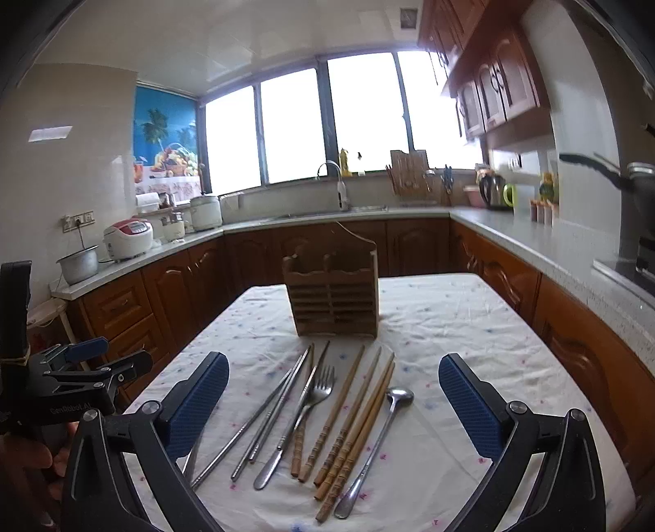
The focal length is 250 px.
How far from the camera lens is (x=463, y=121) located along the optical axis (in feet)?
4.127

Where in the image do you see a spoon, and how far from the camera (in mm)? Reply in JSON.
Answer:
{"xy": [400, 395], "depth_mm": 270}

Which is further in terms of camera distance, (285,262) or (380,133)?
(380,133)

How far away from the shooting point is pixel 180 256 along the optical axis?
1.209m

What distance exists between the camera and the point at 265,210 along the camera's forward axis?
206.4cm

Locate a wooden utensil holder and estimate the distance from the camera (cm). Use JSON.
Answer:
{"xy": [334, 295], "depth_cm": 39.8}

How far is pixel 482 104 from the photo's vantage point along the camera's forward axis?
952mm

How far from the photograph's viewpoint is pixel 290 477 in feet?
0.599

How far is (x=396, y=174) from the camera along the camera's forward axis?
1.578 meters

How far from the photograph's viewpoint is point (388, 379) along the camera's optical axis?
11.94 inches

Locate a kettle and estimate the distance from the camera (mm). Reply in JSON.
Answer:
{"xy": [491, 190], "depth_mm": 1209}

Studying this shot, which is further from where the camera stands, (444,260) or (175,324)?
(444,260)

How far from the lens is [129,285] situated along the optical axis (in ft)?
2.872

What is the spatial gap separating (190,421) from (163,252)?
132.5 centimetres

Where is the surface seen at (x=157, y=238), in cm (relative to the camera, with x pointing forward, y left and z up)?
(144.0, 122.3, 29.0)

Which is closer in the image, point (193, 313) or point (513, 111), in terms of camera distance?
point (513, 111)

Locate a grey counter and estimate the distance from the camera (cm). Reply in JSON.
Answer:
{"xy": [532, 242], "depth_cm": 49.1}

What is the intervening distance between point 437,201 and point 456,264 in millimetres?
628

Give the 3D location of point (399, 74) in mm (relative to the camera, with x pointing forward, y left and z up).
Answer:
(1544, -567, 1741)

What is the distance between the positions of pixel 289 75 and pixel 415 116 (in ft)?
3.984

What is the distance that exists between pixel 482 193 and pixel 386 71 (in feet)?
4.547
